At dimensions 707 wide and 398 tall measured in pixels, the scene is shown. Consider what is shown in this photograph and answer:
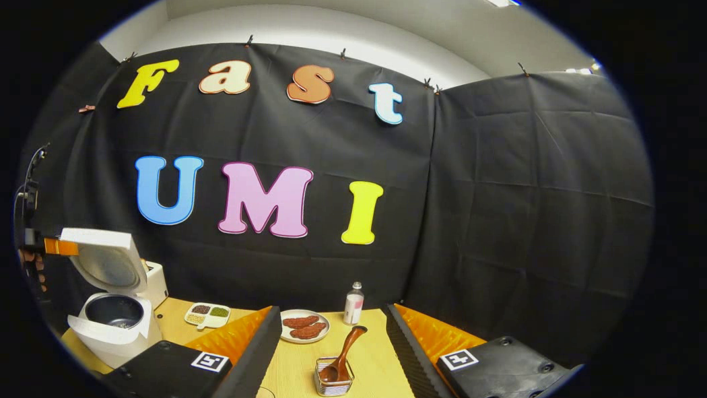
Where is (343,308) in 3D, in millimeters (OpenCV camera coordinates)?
(-39, 576, 888)

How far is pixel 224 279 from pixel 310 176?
0.604 metres

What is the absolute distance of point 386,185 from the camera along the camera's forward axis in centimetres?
99.7

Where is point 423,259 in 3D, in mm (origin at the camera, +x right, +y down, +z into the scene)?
(359, 341, 1015)

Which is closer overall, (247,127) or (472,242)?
(247,127)

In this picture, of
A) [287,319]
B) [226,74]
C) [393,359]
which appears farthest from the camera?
[226,74]

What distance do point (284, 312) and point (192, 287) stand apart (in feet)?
1.458

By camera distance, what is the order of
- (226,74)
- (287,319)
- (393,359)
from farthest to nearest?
(226,74)
(287,319)
(393,359)

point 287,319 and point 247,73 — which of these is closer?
point 287,319

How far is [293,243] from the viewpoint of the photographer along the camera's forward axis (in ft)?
2.686

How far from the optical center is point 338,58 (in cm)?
93.6

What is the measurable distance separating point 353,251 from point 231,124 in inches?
31.76

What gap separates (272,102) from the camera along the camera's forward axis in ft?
2.562

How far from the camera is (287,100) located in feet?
2.678

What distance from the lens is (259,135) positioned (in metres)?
0.765

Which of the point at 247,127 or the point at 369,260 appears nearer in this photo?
the point at 247,127

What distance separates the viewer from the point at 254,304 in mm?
747

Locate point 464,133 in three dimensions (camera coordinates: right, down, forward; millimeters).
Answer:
(607, -414, 1012)

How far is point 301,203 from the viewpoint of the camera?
83.2 centimetres

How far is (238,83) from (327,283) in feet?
3.580

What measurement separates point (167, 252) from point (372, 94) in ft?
4.189

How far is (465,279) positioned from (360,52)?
1.506 m

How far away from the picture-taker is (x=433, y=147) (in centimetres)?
115.5
